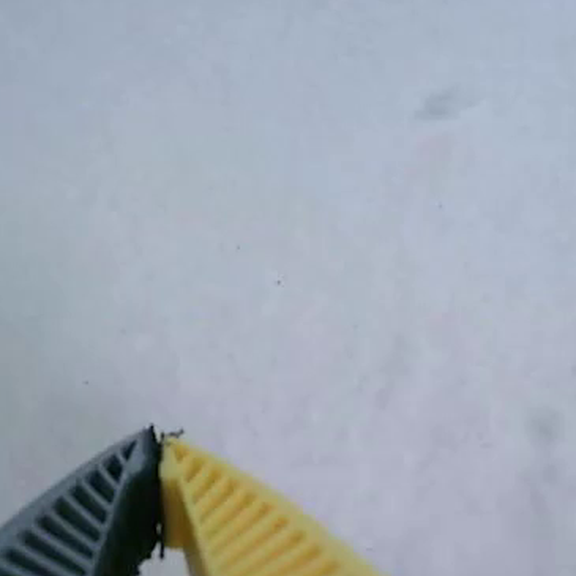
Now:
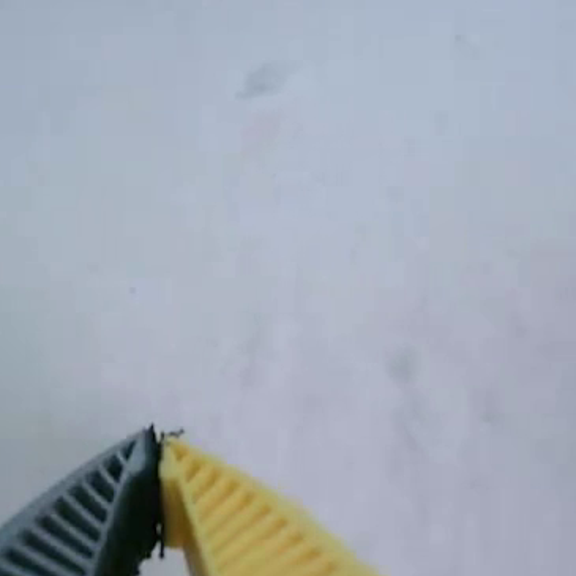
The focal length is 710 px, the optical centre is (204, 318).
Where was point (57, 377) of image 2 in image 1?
[185, 342]
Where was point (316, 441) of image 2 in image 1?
[438, 462]
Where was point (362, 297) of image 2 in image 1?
[506, 330]
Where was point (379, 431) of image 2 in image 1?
[505, 467]
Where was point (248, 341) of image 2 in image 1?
[382, 348]
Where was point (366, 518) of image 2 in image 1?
[479, 550]
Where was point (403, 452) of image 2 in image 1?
[526, 493]
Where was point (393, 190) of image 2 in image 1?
[555, 229]
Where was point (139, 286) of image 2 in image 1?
[279, 270]
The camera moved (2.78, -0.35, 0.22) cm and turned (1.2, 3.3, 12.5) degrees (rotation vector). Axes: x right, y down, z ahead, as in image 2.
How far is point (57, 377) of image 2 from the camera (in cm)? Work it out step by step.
In image 1: (185, 342)
Lens distortion: small
With the camera's turn undone = (185, 342) rotated by (-1.2, -3.3, -12.5) degrees = (152, 365)
Disparity in x = 152 - 57 = 95 px
Pixels from centre = 152 - 204 = -52 px
Depth = (focal length × move right - pixels from centre × move ahead) / disparity = (710 × 2.78 - (-52) × 0.22) / 95 = (1973.8 - (-11.44)) / 95 = 1985.24 / 95 = 20.9 cm
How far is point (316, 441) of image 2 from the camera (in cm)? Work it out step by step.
In image 1: (438, 462)
Lens distortion: small
With the camera's turn undone = (438, 462) rotated by (-1.2, -3.3, -12.5) degrees = (421, 426)
Disparity in x = 421 - 316 = 105 px
Pixels from centre = 421 - 204 = 217 px
Depth = (focal length × move right - pixels from centre × move ahead) / disparity = (710 × 2.78 - 217 × 0.22) / 105 = (1973.8 - 47.74) / 105 = 1926.06 / 105 = 18.3 cm
